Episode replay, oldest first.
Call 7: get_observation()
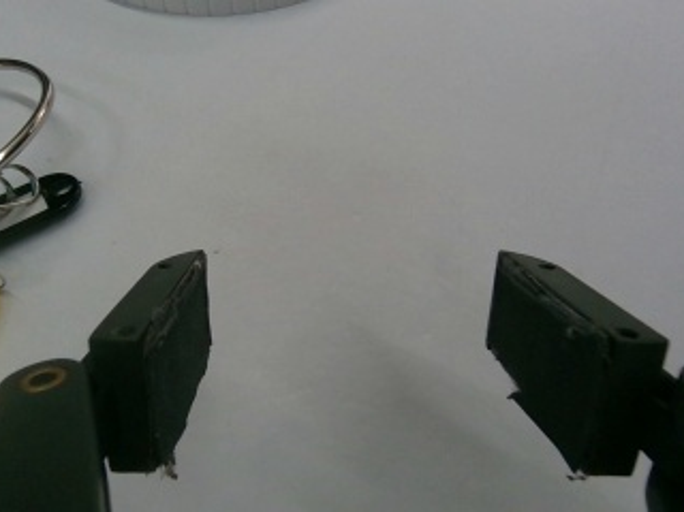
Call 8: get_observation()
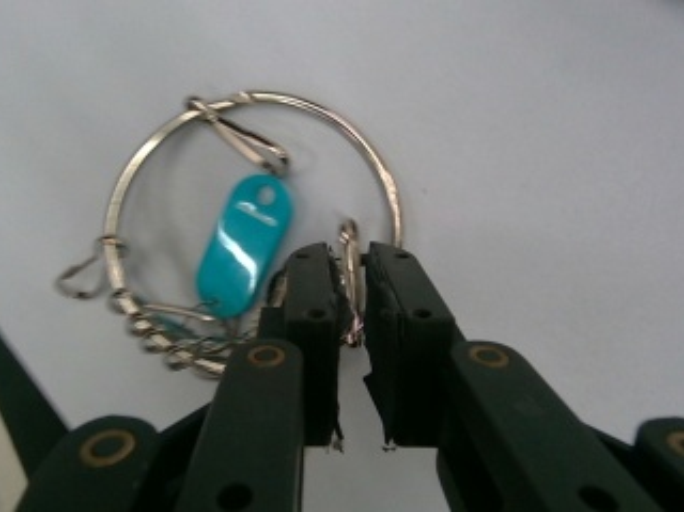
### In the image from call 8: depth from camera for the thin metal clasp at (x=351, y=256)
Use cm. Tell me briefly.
14.5 centimetres.

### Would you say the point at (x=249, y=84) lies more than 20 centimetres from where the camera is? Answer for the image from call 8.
no

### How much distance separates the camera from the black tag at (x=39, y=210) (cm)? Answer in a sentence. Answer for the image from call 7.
That's 14.4 centimetres.

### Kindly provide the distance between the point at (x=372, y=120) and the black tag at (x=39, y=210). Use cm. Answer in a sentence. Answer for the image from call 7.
I get 12.2 centimetres.

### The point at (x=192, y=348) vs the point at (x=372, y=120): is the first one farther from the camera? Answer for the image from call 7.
no

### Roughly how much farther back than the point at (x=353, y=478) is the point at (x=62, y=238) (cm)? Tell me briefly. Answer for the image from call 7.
Around 2.6 centimetres deeper.

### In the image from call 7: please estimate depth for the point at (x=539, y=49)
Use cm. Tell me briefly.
21.1 centimetres from the camera.

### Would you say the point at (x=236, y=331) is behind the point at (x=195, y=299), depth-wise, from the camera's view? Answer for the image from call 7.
yes

